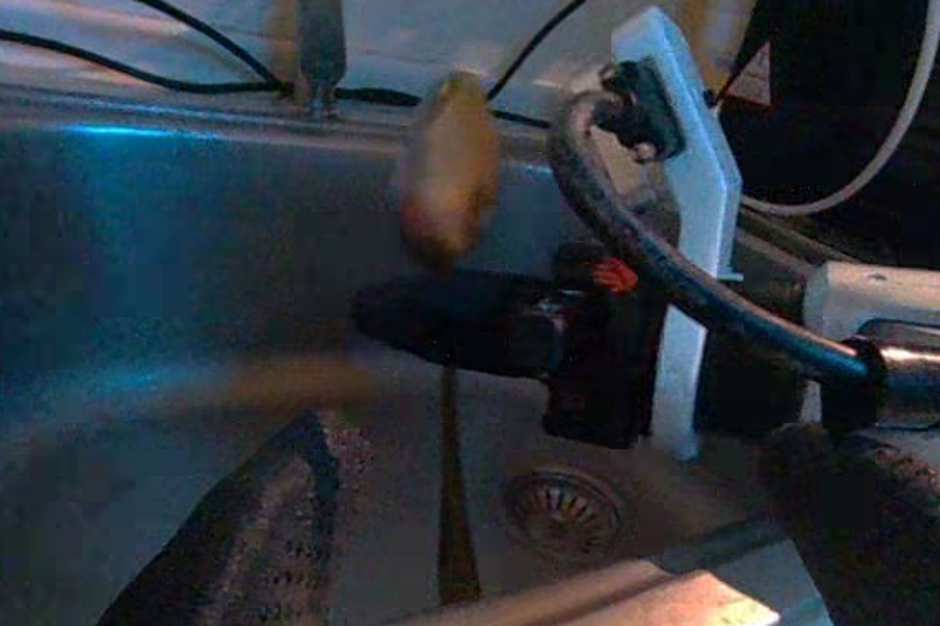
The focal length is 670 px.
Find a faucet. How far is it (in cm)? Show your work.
Position in the image: (324, 53)
Edges: (299, 59), (345, 56)
Size in pixels = sqrt((345 - 299)^2 + (59 - 56)^2) = 46 px
True size: about 2.8 cm
Depth = focal length * true size / size in pixels = 670 * 2.8 / 46 = 40.8 cm
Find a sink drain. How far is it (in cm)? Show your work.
Position in the image: (562, 511)
Edges: (511, 516), (620, 516)
Size in pixels = 620 - 511 = 109 px
True size: about 7.4 cm
Depth = focal length * true size / size in pixels = 670 * 7.4 / 109 = 45.5 cm
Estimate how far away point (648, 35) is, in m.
0.15
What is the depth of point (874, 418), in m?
0.09
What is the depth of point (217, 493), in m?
0.08
